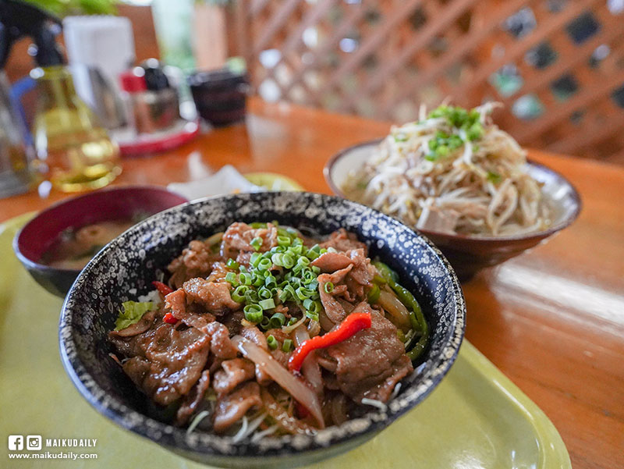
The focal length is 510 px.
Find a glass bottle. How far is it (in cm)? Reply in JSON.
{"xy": [69, 136], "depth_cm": 47.5}
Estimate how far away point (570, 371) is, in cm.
28.6
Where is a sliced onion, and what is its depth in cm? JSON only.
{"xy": [281, 376], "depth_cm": 22.3}
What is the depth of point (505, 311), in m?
0.323
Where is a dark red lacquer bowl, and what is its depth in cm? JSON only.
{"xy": [79, 218], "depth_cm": 36.0}
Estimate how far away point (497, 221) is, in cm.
35.2
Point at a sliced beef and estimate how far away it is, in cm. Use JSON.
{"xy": [164, 360], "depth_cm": 23.1}
